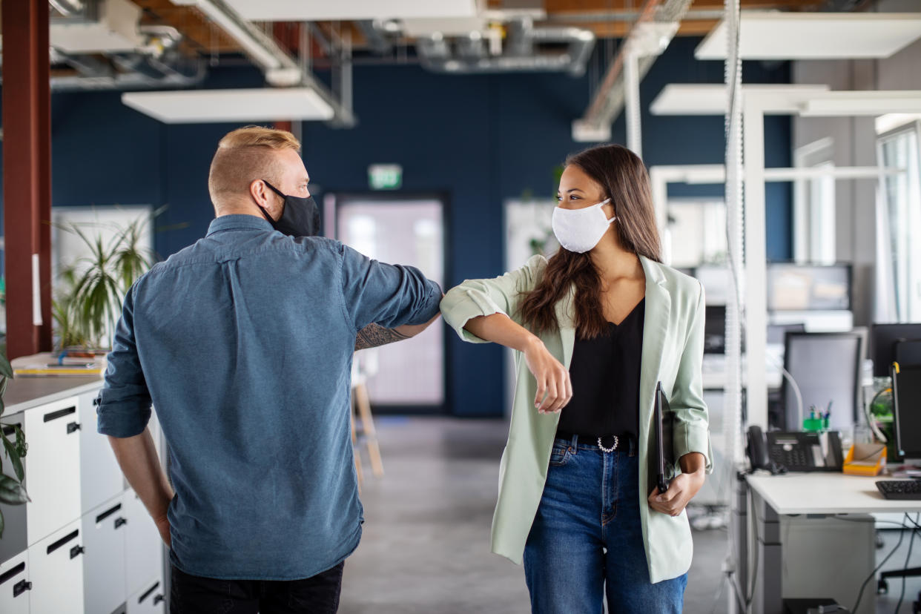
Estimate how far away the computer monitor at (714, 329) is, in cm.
571.1
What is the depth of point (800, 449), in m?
2.770
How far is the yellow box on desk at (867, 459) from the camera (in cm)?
278.5
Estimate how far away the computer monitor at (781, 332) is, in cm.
567.6
